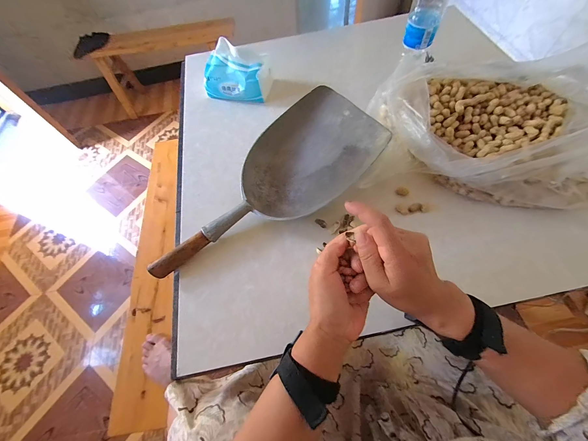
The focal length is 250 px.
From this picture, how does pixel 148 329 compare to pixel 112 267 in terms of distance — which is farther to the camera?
pixel 112 267

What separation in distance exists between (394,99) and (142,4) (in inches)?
67.69

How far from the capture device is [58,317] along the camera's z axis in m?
1.047

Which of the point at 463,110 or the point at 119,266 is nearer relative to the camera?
the point at 463,110

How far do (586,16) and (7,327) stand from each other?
95.10 inches

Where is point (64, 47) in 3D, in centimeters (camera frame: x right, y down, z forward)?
(-136.6, -103.1, 148.4)

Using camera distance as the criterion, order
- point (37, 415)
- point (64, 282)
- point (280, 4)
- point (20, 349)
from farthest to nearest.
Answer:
point (280, 4)
point (64, 282)
point (20, 349)
point (37, 415)

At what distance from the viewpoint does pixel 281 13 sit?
57.87 inches

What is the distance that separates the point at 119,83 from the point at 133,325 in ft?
4.763

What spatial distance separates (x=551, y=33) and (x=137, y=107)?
2009 millimetres

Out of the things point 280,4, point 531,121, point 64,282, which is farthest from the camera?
point 280,4

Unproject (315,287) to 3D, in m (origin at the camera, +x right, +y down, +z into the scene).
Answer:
(0.023, 0.072, 0.265)

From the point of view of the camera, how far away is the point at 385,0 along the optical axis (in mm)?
1235

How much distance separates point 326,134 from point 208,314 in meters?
0.359

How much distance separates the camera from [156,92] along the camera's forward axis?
5.094ft

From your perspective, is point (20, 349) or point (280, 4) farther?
point (280, 4)

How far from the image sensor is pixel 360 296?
0.277 meters

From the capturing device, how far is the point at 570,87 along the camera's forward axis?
1.304 feet

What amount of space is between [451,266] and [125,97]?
1.865 meters

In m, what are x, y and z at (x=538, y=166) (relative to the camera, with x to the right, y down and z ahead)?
(0.348, -0.077, 0.355)

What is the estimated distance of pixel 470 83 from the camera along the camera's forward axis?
1.413ft

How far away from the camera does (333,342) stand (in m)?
0.260

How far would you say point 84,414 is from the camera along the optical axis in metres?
0.916
